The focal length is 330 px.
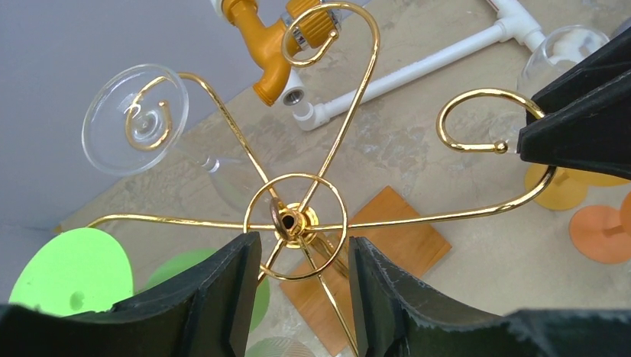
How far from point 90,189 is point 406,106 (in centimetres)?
57.3

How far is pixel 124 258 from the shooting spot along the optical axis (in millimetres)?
165

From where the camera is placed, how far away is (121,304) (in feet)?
0.231

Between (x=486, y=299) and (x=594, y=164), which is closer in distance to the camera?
(x=594, y=164)

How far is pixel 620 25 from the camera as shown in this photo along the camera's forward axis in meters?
0.487

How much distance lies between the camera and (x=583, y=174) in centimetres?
34.3

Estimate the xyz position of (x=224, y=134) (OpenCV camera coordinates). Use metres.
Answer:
(-0.162, -0.078, 0.588)

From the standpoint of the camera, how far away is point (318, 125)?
1.748ft

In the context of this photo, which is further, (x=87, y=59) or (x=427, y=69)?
(x=427, y=69)

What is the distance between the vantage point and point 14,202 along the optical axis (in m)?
0.527

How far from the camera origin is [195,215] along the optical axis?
0.549 meters

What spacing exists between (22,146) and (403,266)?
55.8 cm

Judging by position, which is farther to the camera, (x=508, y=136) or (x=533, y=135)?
(x=508, y=136)

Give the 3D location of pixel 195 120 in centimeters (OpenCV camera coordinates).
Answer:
(-21.9, -10.6, 60.5)

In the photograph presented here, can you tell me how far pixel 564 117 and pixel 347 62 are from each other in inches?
19.63

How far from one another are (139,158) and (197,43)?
374mm

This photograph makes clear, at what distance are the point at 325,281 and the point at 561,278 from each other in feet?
0.984

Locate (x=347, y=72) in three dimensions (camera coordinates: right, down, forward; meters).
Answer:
(0.056, -0.185, 0.572)

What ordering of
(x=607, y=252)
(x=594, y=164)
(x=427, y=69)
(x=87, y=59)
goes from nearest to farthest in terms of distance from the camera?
(x=594, y=164)
(x=607, y=252)
(x=87, y=59)
(x=427, y=69)

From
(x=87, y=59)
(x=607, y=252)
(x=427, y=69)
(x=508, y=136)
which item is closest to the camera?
(x=607, y=252)

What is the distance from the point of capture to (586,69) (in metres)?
0.126

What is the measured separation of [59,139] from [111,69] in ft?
0.457

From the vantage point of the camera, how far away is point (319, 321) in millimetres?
436
